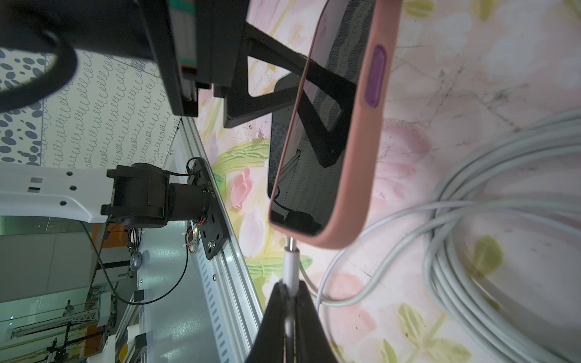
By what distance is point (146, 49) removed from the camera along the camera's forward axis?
0.075m

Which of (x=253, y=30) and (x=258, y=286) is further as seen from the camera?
(x=258, y=286)

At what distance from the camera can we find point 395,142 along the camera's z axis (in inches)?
6.59

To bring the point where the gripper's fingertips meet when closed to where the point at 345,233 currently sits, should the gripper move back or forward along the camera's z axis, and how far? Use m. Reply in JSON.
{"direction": "back", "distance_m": 0.035}

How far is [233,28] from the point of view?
6.0 centimetres

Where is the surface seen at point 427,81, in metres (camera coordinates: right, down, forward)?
(0.107, -0.068, 0.156)

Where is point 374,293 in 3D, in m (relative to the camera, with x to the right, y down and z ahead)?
(0.071, 0.089, 0.166)

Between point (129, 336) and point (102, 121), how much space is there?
611mm

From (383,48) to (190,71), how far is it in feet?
0.235

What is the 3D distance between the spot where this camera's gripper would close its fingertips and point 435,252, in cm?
9.9

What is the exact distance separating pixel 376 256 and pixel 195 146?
1.507 feet

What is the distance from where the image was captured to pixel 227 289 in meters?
0.321

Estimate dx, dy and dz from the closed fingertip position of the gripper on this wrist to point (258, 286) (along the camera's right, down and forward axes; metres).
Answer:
(-0.040, 0.084, 0.174)

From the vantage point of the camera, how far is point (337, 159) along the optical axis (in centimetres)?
6.7

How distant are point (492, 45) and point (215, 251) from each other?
1.287 ft

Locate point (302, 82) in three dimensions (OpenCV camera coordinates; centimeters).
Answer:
(1.0, -5.9, 13.7)

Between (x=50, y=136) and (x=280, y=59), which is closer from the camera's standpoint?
(x=280, y=59)

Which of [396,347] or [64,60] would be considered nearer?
[64,60]

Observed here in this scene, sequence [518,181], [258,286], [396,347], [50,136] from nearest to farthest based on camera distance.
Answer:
[518,181], [396,347], [258,286], [50,136]

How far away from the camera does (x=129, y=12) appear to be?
0.062 metres

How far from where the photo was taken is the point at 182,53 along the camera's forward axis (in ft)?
0.232

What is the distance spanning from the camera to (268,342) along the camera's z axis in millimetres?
62

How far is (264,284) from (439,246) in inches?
7.98

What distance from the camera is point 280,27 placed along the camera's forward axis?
0.298m

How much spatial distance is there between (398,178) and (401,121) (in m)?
0.043

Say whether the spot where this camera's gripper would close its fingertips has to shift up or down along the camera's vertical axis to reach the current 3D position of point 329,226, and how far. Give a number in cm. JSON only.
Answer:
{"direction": "up", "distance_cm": 3.7}

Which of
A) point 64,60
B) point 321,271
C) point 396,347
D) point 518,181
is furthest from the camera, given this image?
point 321,271
